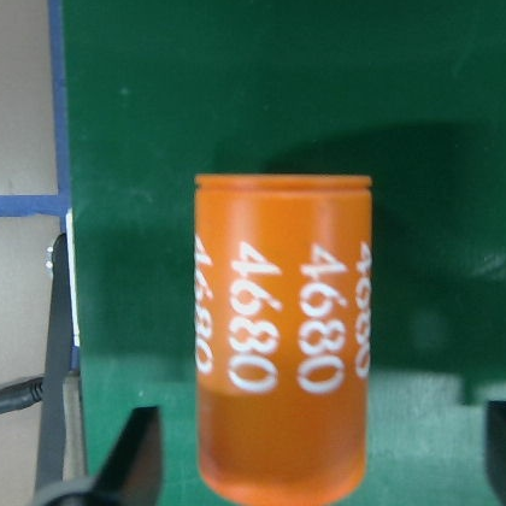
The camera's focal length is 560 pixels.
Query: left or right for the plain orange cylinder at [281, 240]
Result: Left.
